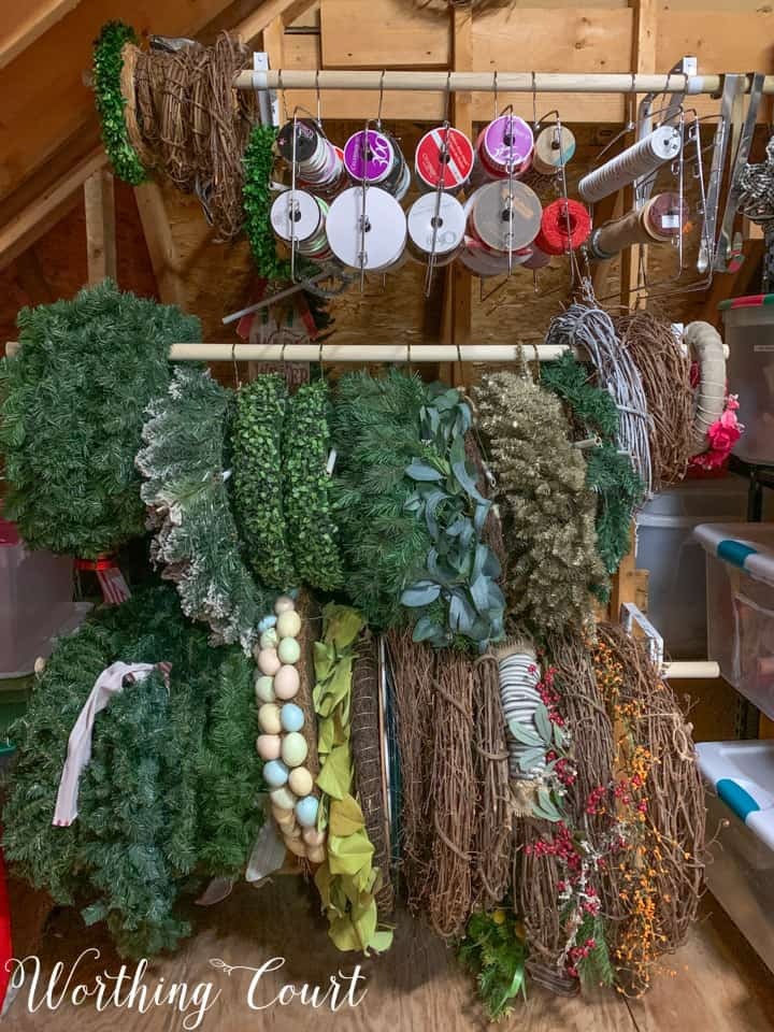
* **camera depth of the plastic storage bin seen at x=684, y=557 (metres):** 2.09
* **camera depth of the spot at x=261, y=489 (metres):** 1.52
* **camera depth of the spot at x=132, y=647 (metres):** 1.63
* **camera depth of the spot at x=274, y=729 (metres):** 1.54
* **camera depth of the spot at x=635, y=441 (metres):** 1.58
